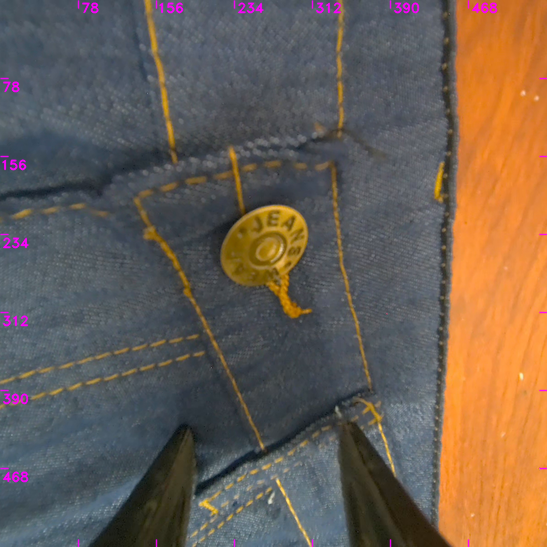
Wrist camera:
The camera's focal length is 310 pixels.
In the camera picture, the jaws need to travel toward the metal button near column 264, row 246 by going up.
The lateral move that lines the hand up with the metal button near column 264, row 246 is 0.1 centimeters to the left.
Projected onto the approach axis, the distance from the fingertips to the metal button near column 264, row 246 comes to 0.5 centimeters.
